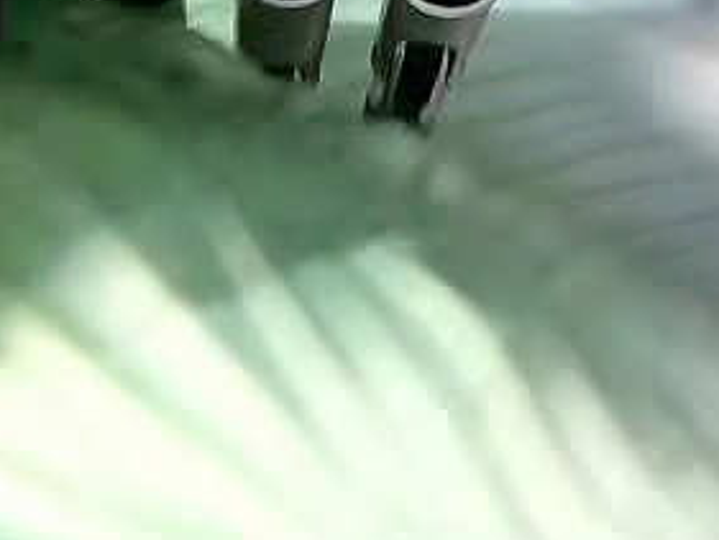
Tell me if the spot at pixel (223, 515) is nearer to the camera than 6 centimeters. No.
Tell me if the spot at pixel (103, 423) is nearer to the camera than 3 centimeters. No.
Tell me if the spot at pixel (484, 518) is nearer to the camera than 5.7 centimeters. No.
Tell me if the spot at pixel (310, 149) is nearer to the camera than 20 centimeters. Yes.
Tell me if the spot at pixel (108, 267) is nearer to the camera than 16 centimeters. Yes.
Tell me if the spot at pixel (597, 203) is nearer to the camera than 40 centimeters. Yes.
